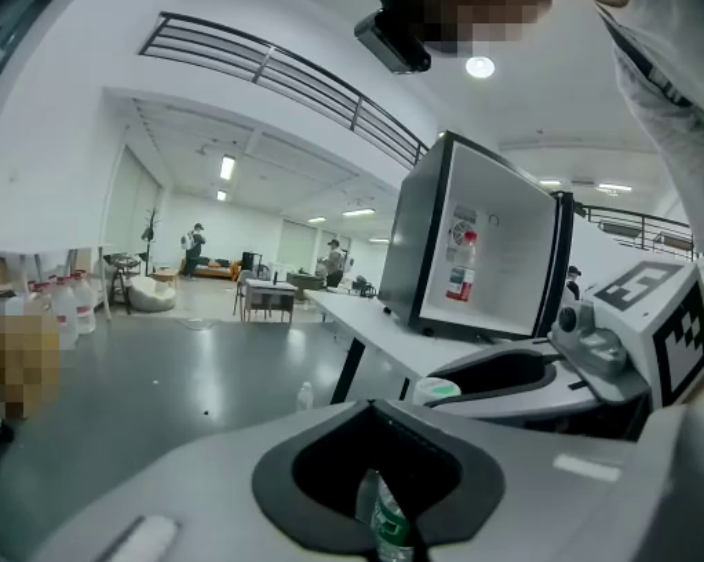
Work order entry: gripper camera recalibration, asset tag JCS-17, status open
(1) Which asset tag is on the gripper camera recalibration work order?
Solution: Asset tag JCS-17
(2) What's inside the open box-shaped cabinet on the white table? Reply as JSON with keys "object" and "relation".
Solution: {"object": "bottle with a red cap", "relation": "in the open cabinet"}
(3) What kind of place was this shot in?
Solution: It's a large white-walled indoor space with a shiny grey floor and a railed upper level.
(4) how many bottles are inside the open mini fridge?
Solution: just one
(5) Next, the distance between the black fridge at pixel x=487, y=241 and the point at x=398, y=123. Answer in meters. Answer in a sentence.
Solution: The actual distance between the black fridge at pixel x=487, y=241 and the point at x=398, y=123 is close to 3.93 meters.
